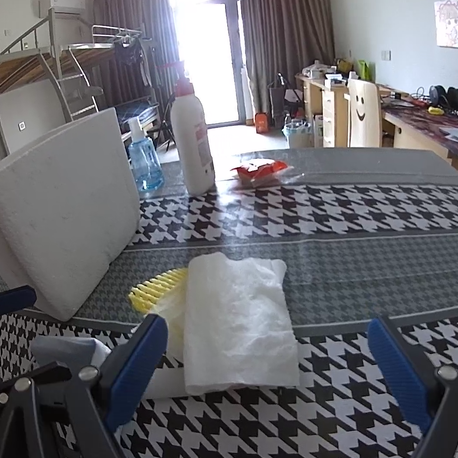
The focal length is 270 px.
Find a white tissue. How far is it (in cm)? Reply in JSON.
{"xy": [236, 321], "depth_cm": 16.3}
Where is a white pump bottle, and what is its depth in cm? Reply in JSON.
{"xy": [193, 139], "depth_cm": 32.9}
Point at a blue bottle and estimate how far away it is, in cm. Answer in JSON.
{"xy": [143, 160], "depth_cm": 39.0}
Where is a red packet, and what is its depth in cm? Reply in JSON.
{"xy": [260, 171], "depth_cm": 36.9}
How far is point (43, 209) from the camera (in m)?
0.17
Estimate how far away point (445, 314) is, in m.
0.18
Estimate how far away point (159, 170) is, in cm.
42.6
